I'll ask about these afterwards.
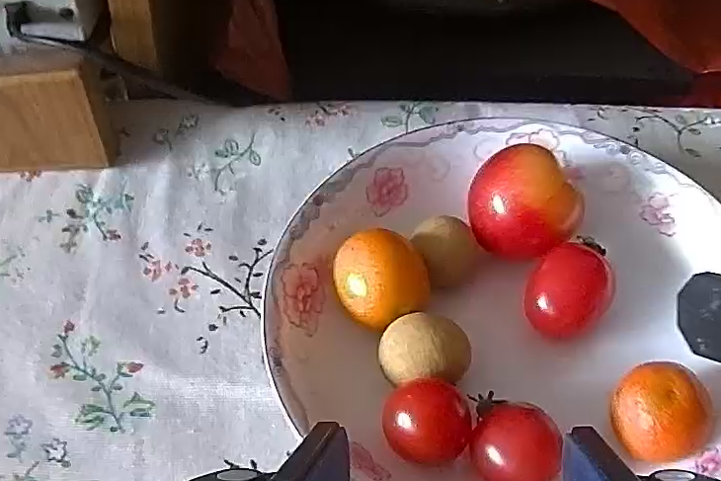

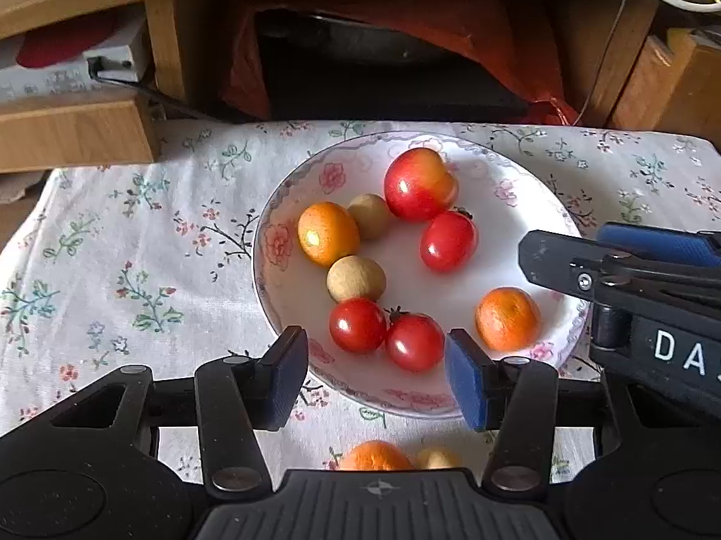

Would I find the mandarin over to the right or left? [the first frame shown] Right.
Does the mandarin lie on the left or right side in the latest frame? Right.
